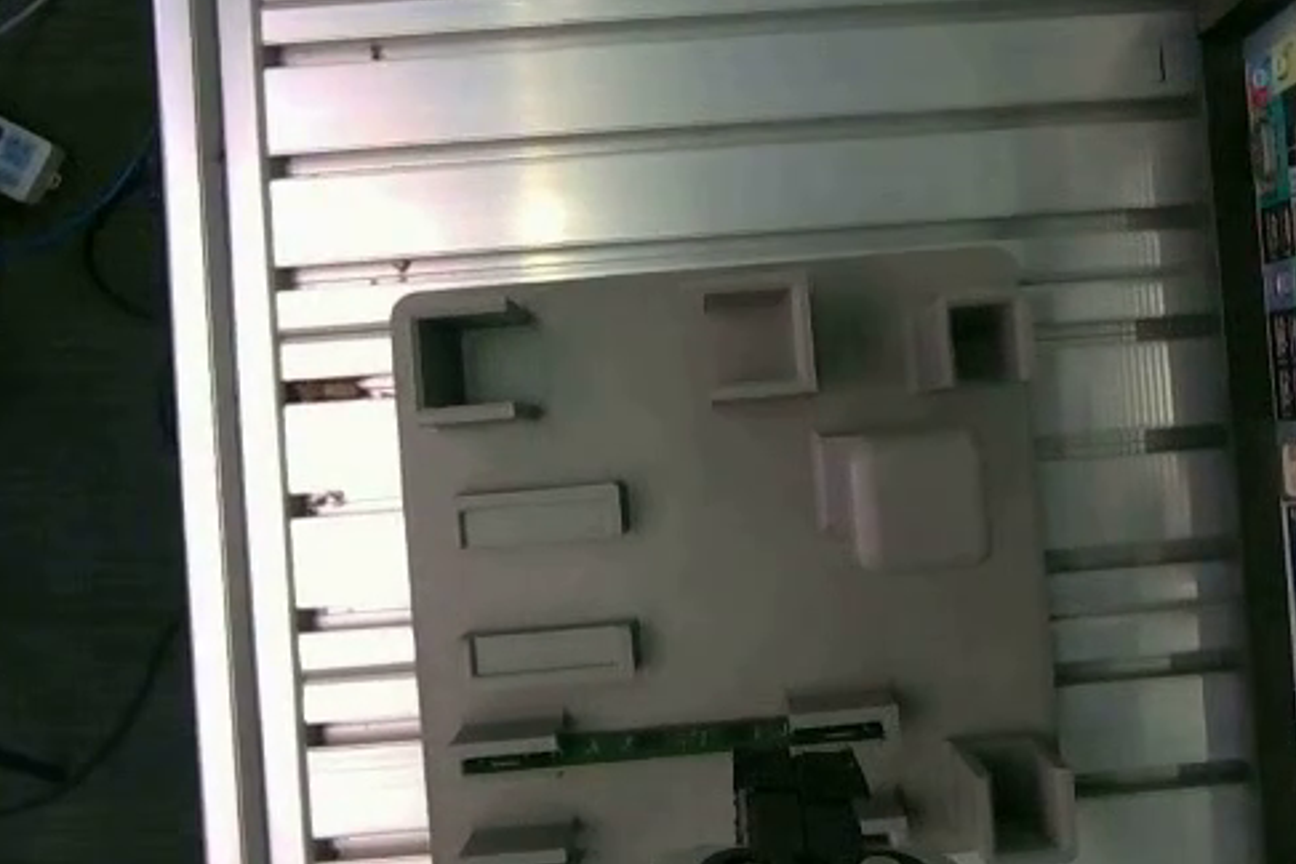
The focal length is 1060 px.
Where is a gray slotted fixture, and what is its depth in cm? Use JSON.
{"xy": [724, 497], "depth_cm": 36.1}
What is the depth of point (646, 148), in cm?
37.4
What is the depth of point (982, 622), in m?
0.36
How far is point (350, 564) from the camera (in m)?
0.36
